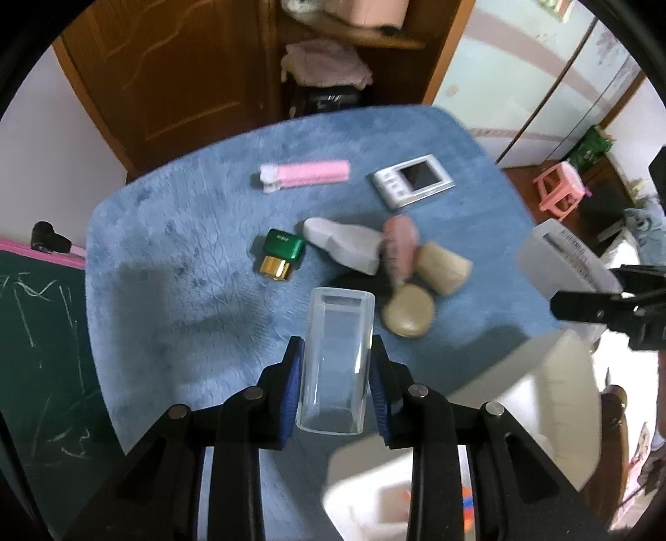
Q1. In this picture, how far from the camera is the pink case at pixel (399, 247)?
A1. About 0.242 metres from the camera.

Q2. Does the point at (398, 126) appear deeper in the image than the pink hair clip at pixel (306, 175)?
A2. Yes.

Q3. What's the camera's distance to the blue cloth table at pixel (187, 258)?
A3. Roughly 0.249 metres from the viewpoint.

Q4. Let me know the depth of the round gold compact at pixel (408, 310).
A4. That's 0.238 metres.

Q5. How far is the blue cloth table at pixel (187, 258) located from the round gold compact at pixel (408, 310)?
A5. 0.239 metres

Q6. Estimate the real-world distance between the point at (187, 234) and the tan block at pixel (444, 268).
A6. Roughly 0.286 metres.

